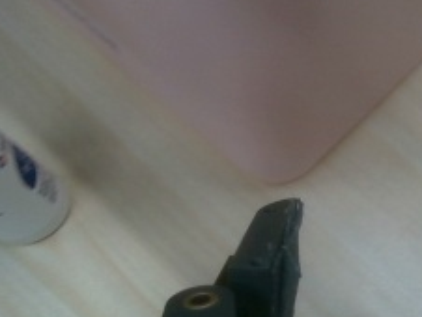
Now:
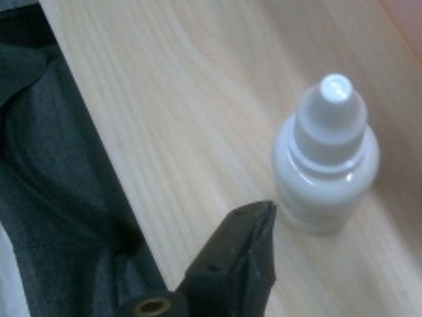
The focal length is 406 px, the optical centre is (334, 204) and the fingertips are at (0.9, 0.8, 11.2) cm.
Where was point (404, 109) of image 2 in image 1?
[98, 100]
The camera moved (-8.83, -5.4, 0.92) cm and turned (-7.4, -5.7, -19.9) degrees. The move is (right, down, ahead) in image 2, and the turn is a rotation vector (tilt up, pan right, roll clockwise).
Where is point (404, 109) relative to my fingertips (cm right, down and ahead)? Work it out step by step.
Match in image 1: (98, 100)
Lens distortion: small
With the camera's turn undone = (98, 100) rotated by (7.4, 5.7, 19.9) degrees = (195, -20)
Shift in x = 195 - 404 = -209 px
Pixels from centre = 195 - 334 = -139 px
Depth = (focal length × move right - pixels from centre × move ahead) / shift = (406 × (-8.83) - (-139) × 0.92) / (-209) = (-3584.98 - (-127.88)) / (-209) = -3457.1 / (-209) = 16.5 cm
Right of the camera = (x - centre x) × depth / focal length = (404 - 334) × 16.5 / 406 = 2.8 cm
Down from the camera = (y - centre y) × depth / focal length = (109 - 204) × 16.5 / 406 = -3.9 cm
Offset = (right, down, depth) - fingertips = (2.8, -3.9, 16.5) - (0.9, 0.8, 11.2) = (1.9, -4.7, 5.3) cm
Between the fingers? no
